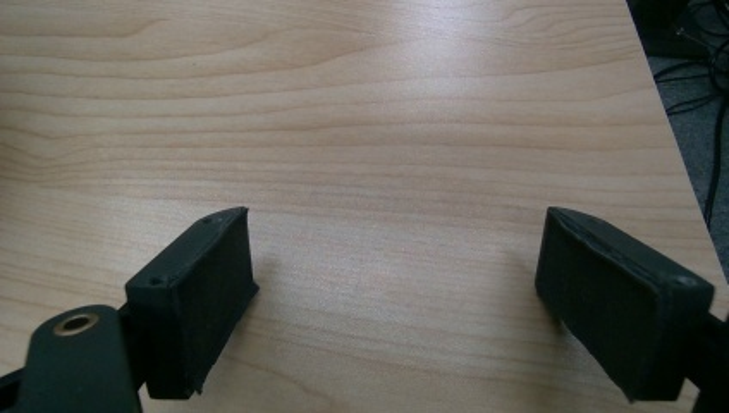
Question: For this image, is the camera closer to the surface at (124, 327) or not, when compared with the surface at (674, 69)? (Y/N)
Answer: Y

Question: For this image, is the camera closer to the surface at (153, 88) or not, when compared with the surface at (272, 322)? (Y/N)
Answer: N

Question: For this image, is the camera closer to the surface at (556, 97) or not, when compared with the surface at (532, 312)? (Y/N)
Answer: N

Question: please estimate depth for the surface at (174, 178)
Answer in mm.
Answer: The range from the camera to the surface at (174, 178) is 123 mm.

